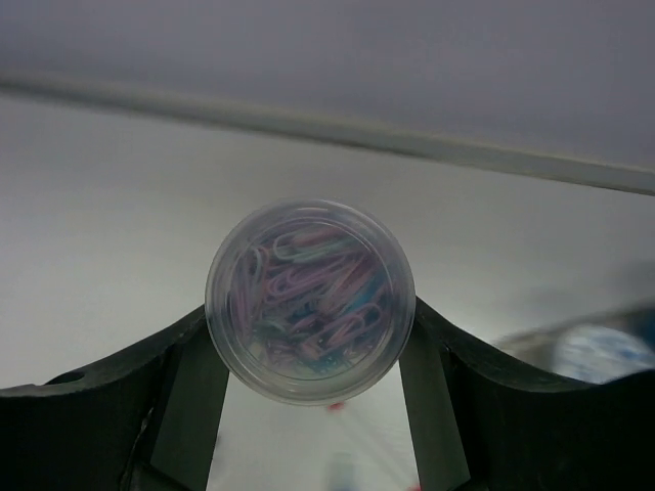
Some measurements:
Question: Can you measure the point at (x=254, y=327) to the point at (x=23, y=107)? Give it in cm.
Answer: 57.8 cm.

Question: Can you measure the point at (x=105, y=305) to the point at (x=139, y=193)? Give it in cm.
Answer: 12.9 cm.

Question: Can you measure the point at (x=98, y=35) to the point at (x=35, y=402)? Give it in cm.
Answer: 50.7 cm.

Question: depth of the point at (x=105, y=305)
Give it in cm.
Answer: 40.7 cm.

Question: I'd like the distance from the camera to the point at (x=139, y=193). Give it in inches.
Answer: 17.8 in.

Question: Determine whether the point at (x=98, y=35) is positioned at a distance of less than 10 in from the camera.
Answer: No.

